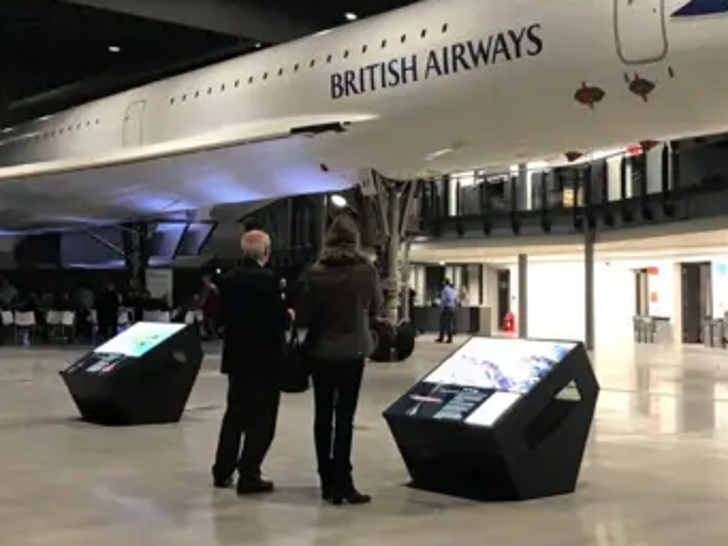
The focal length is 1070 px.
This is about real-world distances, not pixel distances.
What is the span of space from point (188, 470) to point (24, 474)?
101 centimetres

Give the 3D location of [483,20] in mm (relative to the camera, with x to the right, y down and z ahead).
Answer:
(1207, -2551, 10595)

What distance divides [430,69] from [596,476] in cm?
558

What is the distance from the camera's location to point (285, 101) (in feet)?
44.0

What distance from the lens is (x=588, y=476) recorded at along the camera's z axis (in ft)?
22.1

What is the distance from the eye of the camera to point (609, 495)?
20.1ft

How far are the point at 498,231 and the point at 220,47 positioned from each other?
27.2 feet

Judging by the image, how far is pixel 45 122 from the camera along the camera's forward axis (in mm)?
20325

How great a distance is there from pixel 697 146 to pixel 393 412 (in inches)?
636

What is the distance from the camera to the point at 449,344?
24.3 m

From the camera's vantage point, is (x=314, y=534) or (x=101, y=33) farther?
(x=101, y=33)

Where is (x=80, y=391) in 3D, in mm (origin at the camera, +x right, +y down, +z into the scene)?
(-2456, 1019, 9413)

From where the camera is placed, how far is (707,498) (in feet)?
20.0

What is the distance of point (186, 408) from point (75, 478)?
3880 millimetres

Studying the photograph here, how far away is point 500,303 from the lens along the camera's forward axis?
36914 millimetres

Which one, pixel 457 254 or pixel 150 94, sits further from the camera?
pixel 457 254

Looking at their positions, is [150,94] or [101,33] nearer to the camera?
[150,94]

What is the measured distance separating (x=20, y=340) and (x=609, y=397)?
16.0 m

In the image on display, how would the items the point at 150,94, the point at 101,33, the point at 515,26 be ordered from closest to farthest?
the point at 515,26, the point at 150,94, the point at 101,33

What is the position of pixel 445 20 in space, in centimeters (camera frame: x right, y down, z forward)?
(86, -268, 1112)

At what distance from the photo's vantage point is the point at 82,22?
25.0 metres

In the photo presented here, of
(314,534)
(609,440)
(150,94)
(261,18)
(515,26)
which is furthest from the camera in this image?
(261,18)

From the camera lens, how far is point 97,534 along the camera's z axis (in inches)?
204
